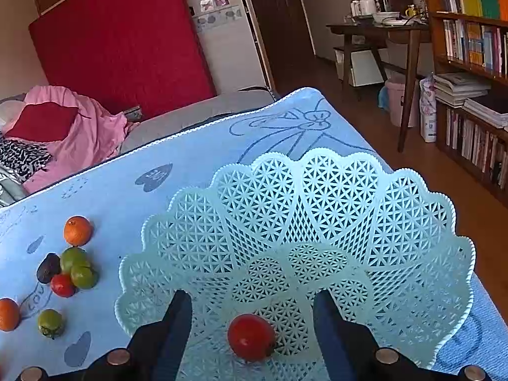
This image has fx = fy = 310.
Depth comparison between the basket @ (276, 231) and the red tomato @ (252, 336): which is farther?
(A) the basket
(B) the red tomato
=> (A)
